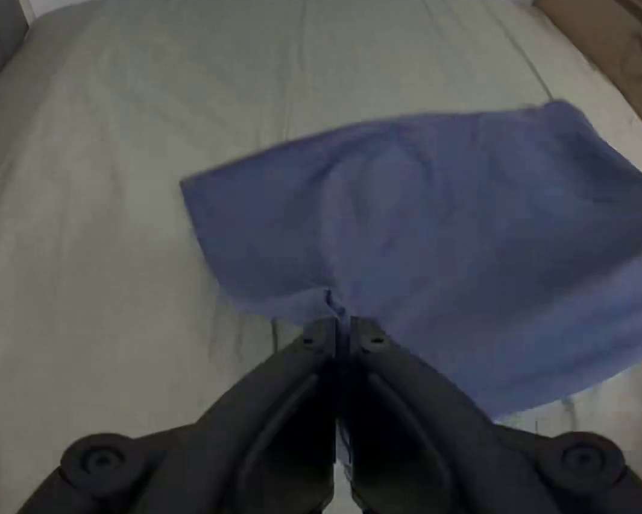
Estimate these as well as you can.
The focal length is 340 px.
The surface at 418,377 is at a depth of 8cm.
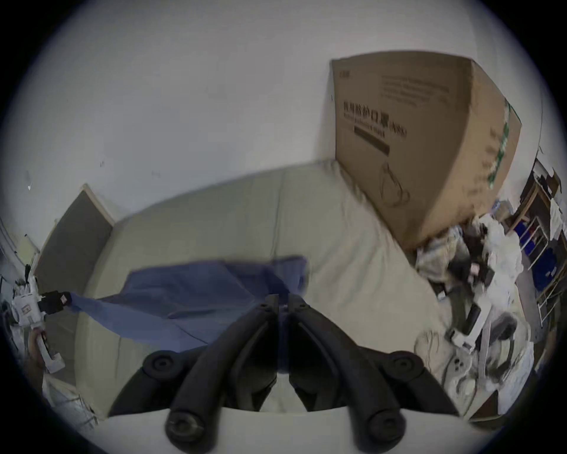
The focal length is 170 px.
The surface at 236,214 is at a depth of 59cm.
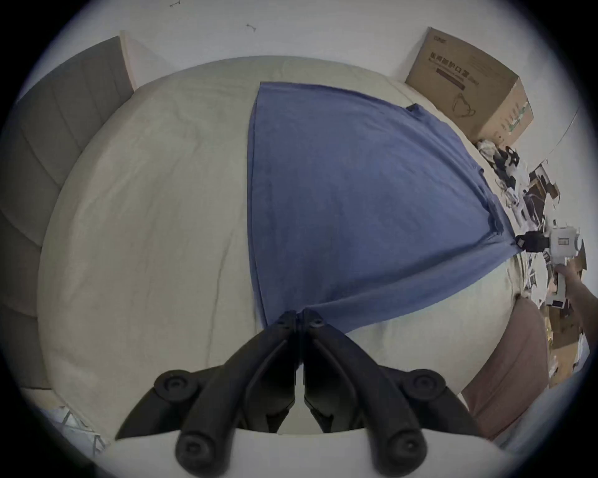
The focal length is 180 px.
The surface at 182,333 is at a depth of 12cm.
